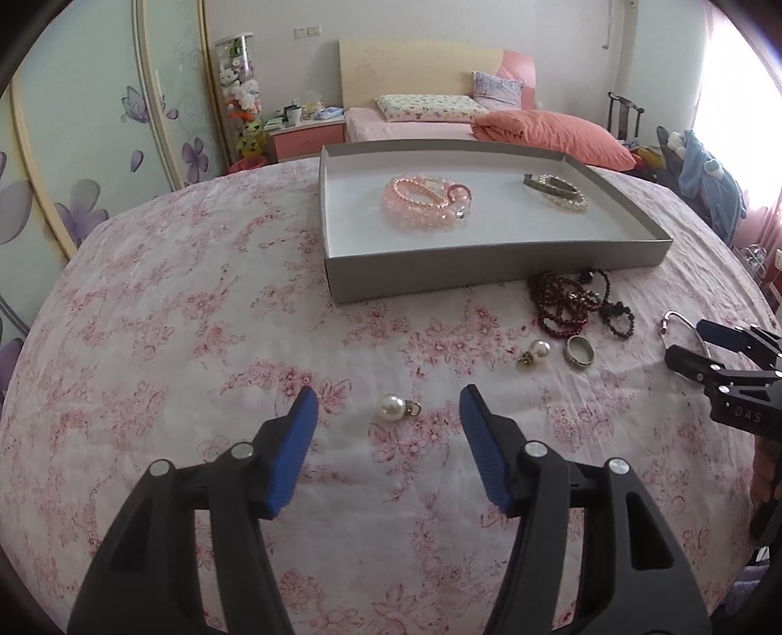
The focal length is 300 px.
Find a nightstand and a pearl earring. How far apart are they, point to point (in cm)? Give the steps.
Nightstand: at (308, 137), depth ≈ 153.4 cm
Pearl earring: at (392, 407), depth ≈ 13.1 cm
Gap across the image ≈ 123.9 cm
Depth gap = 153.4 − 13.1 = 140.3 cm
Total distance = √(gap across the image² + depth gap²) = √(123.9² + 140.3²) = 187.2 cm
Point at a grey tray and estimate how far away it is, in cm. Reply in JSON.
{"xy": [489, 262], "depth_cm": 17.1}
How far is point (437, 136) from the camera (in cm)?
127.1
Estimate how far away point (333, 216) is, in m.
0.239
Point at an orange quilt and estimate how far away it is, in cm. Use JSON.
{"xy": [553, 130], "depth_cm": 92.0}
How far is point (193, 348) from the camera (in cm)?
15.6
